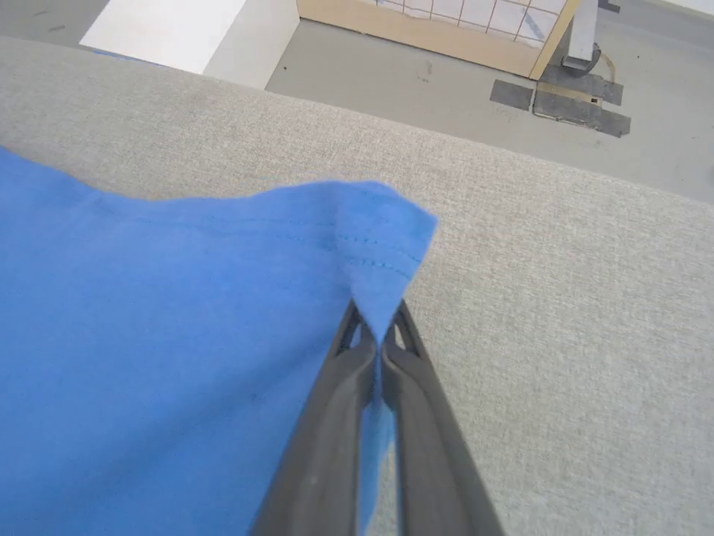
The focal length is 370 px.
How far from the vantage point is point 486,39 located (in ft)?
1.999

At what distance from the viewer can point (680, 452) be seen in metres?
0.166

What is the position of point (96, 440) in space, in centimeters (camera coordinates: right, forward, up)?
(-11.5, 16.2, -7.6)

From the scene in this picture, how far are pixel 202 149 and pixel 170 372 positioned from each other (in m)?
0.132

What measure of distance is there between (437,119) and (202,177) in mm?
521

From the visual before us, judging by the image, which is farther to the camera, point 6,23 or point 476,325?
point 6,23

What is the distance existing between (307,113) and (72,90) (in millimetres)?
163

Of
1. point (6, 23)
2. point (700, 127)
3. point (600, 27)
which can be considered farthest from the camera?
point (6, 23)

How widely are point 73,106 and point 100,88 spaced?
21 millimetres

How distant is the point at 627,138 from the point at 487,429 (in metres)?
0.658

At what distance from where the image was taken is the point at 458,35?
24.36 inches

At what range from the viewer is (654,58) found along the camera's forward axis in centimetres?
64.6

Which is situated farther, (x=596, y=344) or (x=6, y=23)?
(x=6, y=23)

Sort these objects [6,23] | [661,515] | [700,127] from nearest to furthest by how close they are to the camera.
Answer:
[661,515], [700,127], [6,23]

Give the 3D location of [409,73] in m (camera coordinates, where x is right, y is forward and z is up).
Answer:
(0.098, 0.671, 0.360)

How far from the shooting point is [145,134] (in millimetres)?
228

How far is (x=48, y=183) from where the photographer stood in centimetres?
21.3

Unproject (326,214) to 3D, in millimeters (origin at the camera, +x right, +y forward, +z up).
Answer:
(-15, 192, 28)

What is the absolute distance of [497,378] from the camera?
176 mm

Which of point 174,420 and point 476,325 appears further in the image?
point 476,325

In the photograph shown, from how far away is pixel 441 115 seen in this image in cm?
63.7

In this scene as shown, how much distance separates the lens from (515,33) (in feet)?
1.907

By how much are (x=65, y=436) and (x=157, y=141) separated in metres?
0.166
